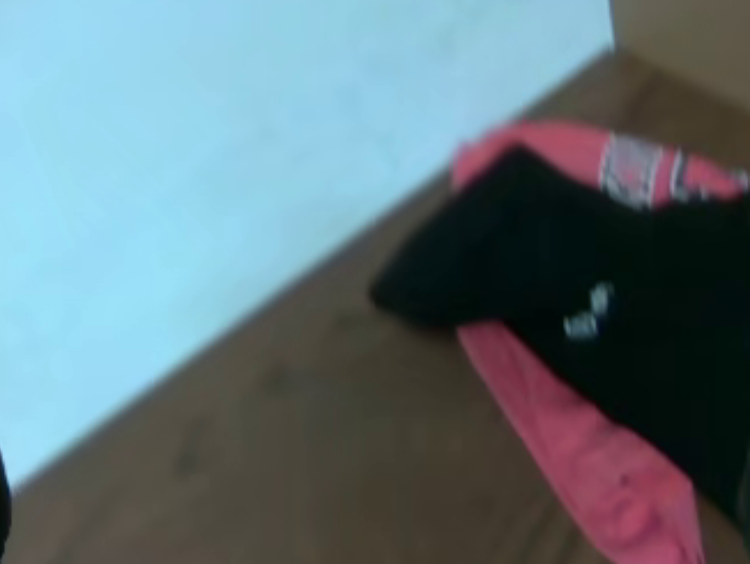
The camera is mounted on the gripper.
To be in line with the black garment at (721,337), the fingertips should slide 22.4 cm right.
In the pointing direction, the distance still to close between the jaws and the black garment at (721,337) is 33.4 cm.
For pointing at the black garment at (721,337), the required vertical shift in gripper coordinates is down.
